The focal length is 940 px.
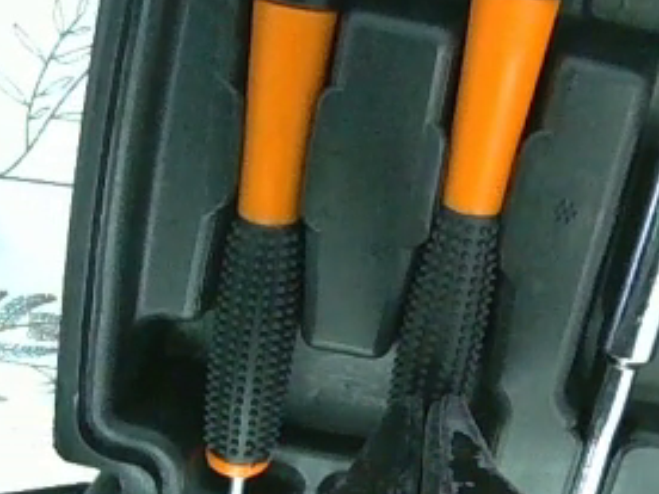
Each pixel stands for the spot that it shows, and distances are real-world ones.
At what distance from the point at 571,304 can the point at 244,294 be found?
0.049 meters

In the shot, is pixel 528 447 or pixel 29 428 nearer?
pixel 528 447

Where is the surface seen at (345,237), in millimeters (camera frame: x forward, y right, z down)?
(137, 3, -1)

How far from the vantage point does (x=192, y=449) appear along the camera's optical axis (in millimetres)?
152

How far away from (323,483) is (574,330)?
0.050 metres

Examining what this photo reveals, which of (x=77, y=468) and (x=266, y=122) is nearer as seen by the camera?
(x=266, y=122)

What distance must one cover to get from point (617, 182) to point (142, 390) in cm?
8.0

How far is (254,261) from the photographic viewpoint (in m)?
0.140

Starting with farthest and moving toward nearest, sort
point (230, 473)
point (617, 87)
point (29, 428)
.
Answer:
point (29, 428), point (230, 473), point (617, 87)

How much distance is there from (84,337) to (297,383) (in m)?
0.034

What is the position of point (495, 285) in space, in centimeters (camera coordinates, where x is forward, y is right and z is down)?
(13.6, 2.5, 0.6)

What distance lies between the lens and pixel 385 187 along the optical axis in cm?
13.3

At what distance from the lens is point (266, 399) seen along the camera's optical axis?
0.485 feet

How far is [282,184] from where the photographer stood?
136 mm

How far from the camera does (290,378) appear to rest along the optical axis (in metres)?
0.153

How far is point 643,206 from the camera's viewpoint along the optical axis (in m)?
0.132

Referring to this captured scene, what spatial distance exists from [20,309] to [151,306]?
1.81 inches

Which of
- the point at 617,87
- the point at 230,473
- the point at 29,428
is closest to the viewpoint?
the point at 617,87

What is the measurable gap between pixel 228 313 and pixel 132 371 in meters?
0.019

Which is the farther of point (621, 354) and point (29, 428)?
point (29, 428)

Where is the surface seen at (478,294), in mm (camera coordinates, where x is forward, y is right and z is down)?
(135, 22, 7)

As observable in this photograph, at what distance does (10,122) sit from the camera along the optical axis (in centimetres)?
16.7

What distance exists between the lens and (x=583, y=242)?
13.2 centimetres
